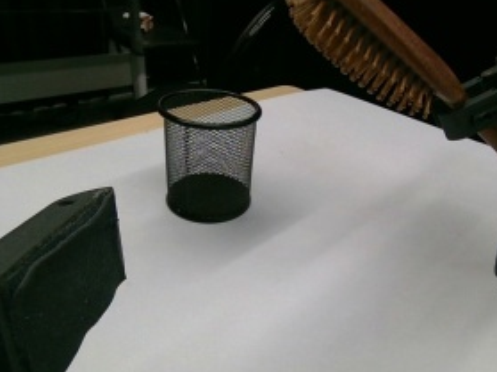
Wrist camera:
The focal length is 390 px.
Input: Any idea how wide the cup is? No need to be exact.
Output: 0.07 m
